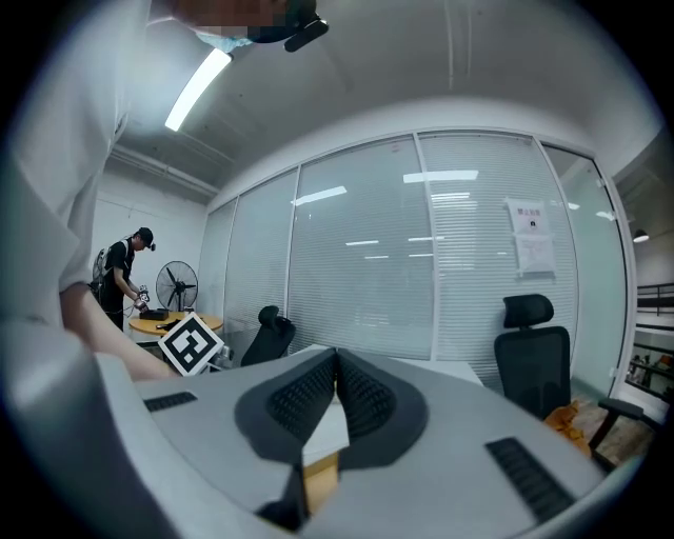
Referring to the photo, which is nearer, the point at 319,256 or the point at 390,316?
the point at 390,316

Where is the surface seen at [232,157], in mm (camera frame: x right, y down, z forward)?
(-1976, -2088, 2263)

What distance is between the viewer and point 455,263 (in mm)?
804

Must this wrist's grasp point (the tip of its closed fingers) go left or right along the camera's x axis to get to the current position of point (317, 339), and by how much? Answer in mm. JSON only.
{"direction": "left", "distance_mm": 145}

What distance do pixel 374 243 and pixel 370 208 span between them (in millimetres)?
261

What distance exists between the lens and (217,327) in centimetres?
122.6

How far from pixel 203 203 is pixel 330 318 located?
314.9 cm

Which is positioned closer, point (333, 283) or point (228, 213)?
point (333, 283)

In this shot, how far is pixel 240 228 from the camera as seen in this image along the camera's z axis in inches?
67.24

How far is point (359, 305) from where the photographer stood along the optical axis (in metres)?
1.007

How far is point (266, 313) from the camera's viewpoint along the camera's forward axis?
1102 mm

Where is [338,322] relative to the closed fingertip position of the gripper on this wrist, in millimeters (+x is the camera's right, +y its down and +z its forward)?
(9, 312, 944)

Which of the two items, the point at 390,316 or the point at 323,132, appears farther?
the point at 323,132

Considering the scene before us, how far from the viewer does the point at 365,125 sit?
1188mm

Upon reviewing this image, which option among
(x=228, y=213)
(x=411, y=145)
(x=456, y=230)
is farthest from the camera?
(x=228, y=213)

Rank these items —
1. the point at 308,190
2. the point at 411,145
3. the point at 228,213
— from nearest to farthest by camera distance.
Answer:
the point at 411,145, the point at 308,190, the point at 228,213

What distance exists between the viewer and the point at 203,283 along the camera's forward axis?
79.51 inches

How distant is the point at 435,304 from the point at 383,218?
24.94 inches

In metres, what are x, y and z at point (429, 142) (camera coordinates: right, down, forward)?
(0.708, -0.989, 0.940)

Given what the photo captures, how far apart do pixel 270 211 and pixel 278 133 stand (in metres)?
1.372

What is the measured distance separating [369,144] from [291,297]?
4.766ft

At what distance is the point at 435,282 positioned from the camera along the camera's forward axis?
0.834 m

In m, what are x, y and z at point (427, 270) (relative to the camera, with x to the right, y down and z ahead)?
(0.524, 0.004, 0.867)

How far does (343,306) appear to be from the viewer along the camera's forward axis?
105.1 cm

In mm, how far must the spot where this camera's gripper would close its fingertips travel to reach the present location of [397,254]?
936

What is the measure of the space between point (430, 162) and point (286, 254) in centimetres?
133.8

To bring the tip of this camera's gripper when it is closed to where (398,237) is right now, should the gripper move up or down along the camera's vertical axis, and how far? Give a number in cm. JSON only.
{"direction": "up", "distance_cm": 25.6}
